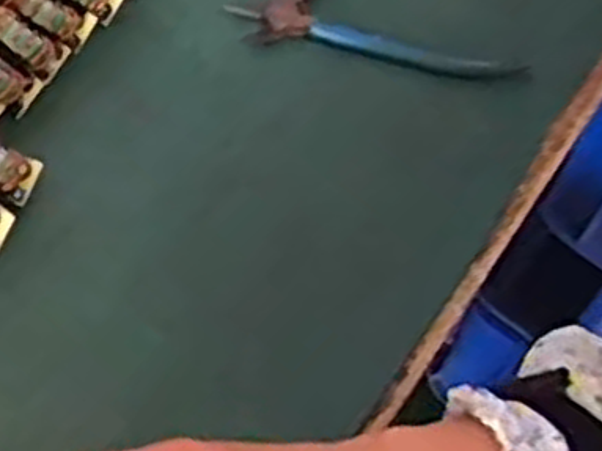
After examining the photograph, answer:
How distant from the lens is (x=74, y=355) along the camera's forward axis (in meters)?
0.455

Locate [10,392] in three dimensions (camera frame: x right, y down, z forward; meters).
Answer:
(-0.120, 0.069, 0.442)

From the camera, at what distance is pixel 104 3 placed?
1.777 ft

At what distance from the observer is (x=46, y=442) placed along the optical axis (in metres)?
0.434

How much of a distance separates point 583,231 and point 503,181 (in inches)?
11.04

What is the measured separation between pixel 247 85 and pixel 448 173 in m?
0.106

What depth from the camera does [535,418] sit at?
38.2cm

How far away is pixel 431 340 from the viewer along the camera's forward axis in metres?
0.492

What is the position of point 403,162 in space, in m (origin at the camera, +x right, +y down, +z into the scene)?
(0.047, -0.031, 0.536)

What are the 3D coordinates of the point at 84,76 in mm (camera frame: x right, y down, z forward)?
(-110, -76, 539)

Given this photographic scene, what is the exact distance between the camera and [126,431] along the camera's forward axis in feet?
1.450

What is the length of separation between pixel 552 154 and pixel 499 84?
0.152 feet

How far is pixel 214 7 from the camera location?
1.864 ft

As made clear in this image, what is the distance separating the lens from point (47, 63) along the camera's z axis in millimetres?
516

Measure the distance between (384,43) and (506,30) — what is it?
0.066m

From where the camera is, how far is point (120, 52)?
0.550 meters
